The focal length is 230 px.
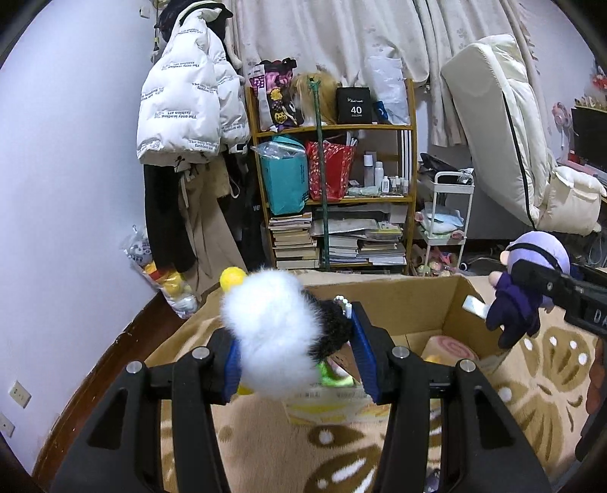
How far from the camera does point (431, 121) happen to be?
3.171 ft

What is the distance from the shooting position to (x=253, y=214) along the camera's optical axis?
3.676 feet

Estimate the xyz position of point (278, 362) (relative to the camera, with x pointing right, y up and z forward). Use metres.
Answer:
(-0.009, -0.046, 0.086)

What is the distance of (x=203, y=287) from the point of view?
104.5 cm

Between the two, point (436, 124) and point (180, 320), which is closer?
point (436, 124)

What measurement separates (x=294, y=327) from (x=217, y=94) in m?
0.845

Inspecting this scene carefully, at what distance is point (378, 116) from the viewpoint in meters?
0.868

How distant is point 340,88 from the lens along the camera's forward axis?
81.0 centimetres

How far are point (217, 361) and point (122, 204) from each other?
111.8cm

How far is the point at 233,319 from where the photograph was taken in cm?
9.1

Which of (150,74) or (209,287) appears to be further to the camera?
(209,287)

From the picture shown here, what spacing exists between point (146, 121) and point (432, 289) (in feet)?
2.651

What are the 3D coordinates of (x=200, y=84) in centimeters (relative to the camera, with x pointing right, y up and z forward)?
(-32.8, 53.4, 57.7)

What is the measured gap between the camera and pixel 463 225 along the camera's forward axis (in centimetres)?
85.0

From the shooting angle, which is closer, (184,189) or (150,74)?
(150,74)

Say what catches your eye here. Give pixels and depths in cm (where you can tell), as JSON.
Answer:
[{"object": "cardboard box", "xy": [417, 303], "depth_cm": 29.7}, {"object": "pink rolled cushion", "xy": [452, 347], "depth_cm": 22.5}, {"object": "purple-haired doll", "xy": [513, 305]}, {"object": "wooden shelf", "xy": [334, 128], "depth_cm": 86.6}, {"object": "fluffy white-and-black plush", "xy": [281, 330], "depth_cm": 8.6}, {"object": "white jacket", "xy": [190, 95], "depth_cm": 56.0}]

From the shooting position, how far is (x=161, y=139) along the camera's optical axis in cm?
52.4

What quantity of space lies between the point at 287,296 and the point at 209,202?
0.960m
